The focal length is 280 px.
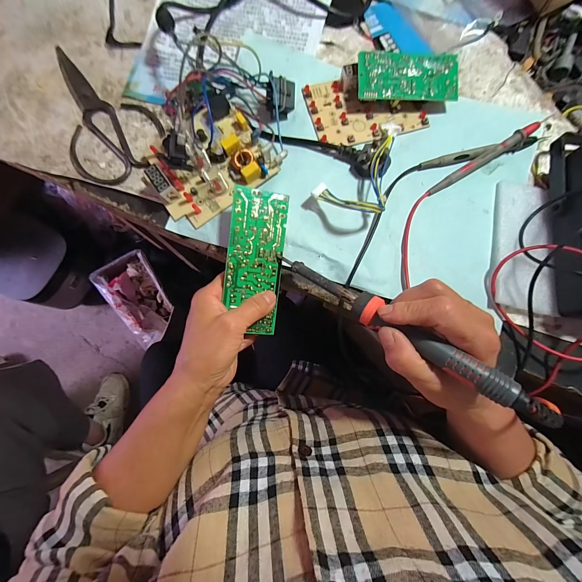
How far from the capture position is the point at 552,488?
254 millimetres

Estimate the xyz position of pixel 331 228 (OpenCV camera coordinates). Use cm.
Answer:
(4.3, -6.7, 30.1)

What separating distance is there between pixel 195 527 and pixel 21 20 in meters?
0.590

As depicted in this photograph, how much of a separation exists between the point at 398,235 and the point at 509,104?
204 mm

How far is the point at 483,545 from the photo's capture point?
0.182m

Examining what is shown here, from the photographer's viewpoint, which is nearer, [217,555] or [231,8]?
[217,555]

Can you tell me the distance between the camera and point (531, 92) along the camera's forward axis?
0.314 m

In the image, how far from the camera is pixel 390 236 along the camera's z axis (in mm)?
298

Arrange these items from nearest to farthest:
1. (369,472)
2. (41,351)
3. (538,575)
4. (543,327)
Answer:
(538,575), (369,472), (543,327), (41,351)

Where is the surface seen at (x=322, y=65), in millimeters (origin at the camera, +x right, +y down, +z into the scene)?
(38, -267, 336)

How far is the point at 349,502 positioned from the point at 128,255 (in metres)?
0.991

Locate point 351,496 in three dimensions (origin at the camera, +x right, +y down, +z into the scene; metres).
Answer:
(0.046, 0.157, 0.216)

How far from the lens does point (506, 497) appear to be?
0.229m

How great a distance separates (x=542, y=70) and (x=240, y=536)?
547mm

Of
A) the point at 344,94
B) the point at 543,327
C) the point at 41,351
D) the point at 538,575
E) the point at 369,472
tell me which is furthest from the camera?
the point at 41,351

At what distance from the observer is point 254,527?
20.3 cm

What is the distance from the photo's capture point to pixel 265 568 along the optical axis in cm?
17.7

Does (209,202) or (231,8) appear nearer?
(209,202)

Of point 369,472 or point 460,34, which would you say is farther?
point 460,34

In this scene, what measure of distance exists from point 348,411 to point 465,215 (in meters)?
0.247

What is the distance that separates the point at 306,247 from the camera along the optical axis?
29.3 cm

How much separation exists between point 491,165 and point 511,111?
0.229 ft

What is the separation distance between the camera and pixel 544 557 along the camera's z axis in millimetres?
183
